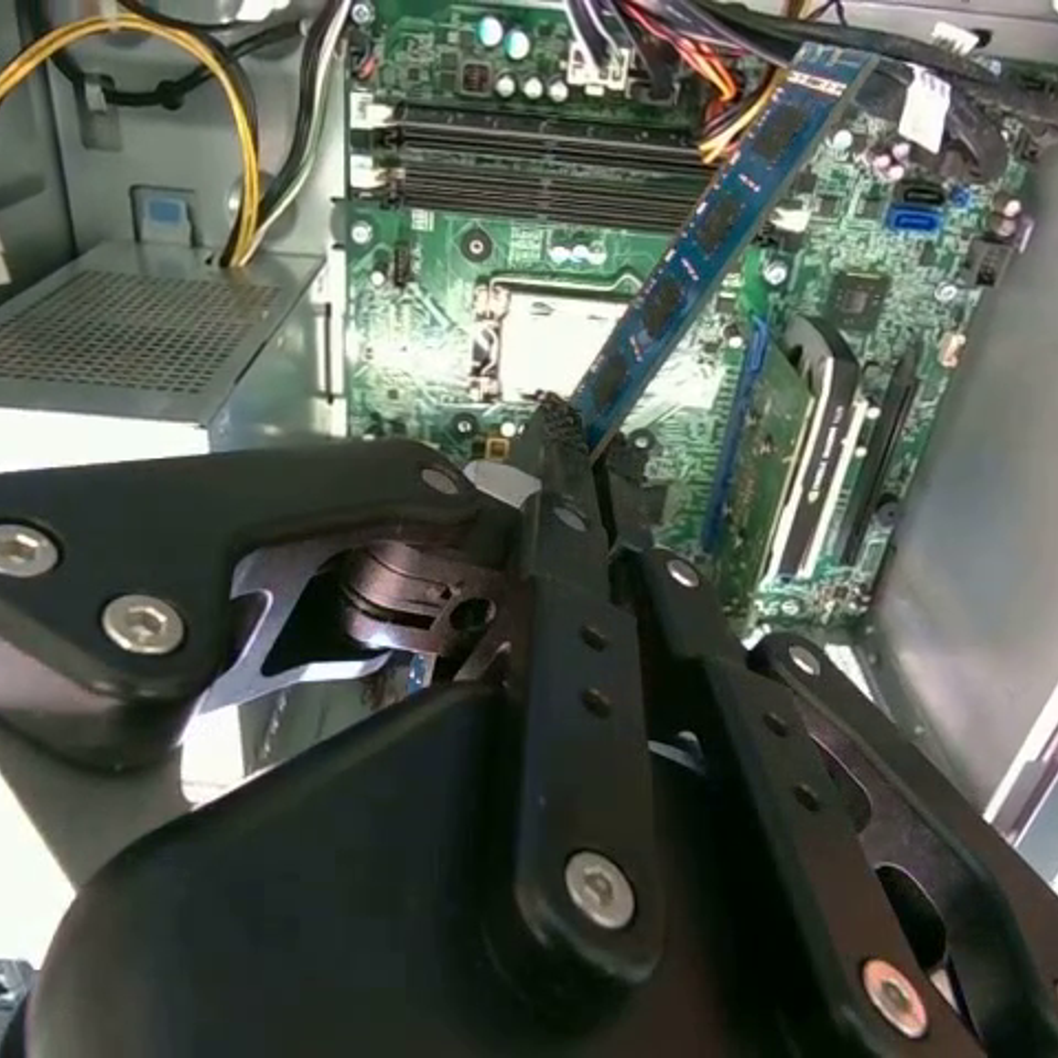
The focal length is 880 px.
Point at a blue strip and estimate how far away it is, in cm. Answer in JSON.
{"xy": [823, 82], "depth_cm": 14.1}
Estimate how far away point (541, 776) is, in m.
0.073
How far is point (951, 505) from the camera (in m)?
0.349
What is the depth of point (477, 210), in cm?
31.9
